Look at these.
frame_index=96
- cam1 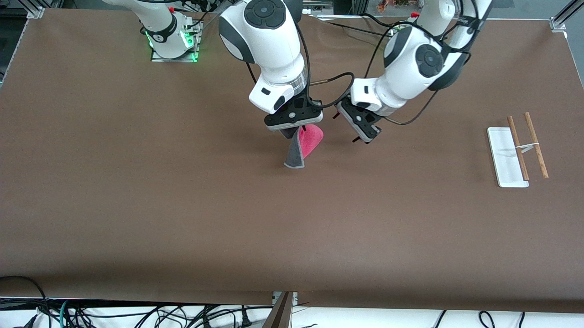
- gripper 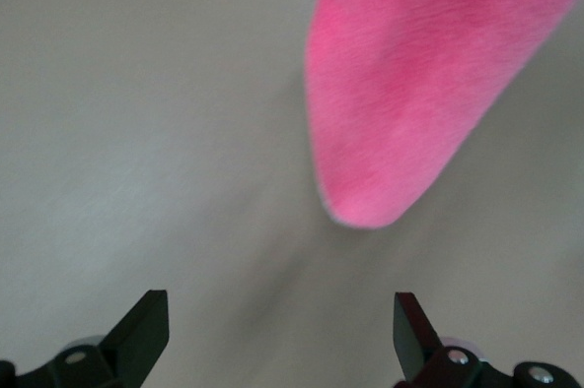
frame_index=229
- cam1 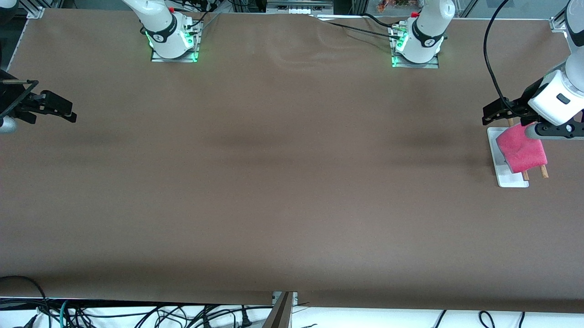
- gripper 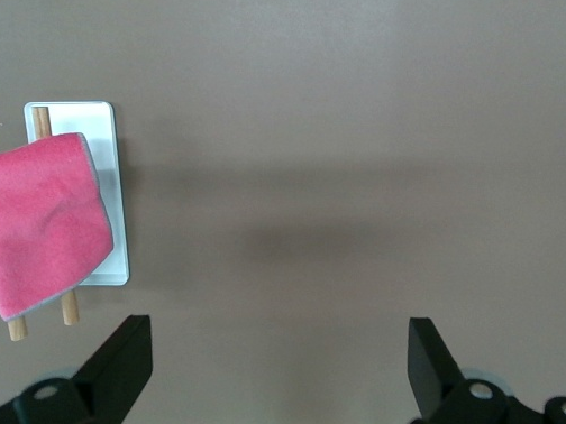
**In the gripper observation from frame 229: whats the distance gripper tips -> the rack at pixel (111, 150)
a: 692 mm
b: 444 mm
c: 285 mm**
b: 444 mm

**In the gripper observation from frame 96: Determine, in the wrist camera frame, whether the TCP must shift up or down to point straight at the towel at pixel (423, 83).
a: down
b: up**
b: up

